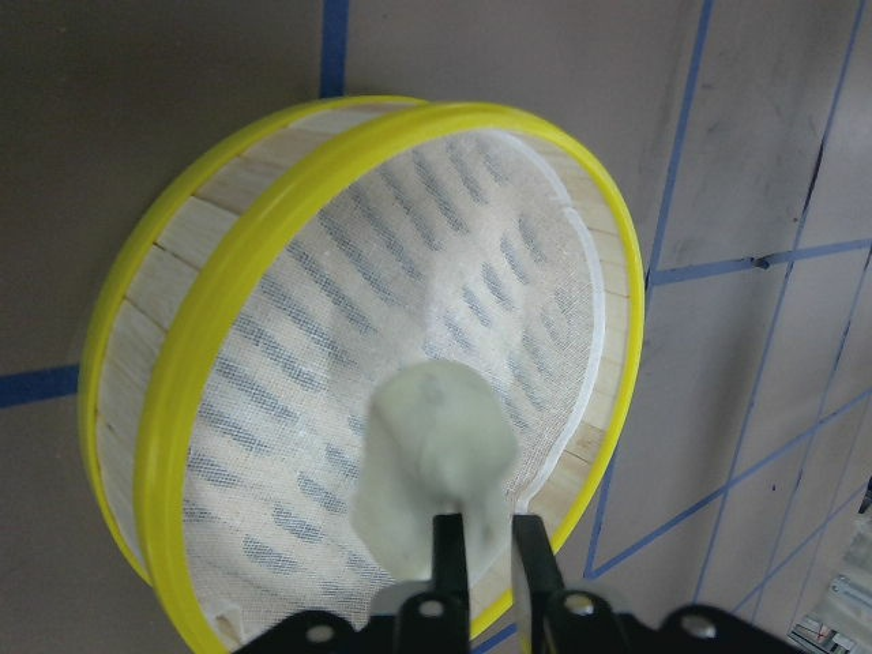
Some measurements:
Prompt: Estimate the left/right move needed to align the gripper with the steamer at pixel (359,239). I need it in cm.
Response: 4.0 centimetres left.

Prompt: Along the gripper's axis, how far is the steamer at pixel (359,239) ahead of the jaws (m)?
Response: Roughly 0.060 metres.

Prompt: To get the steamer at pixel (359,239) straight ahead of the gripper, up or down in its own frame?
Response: Up.

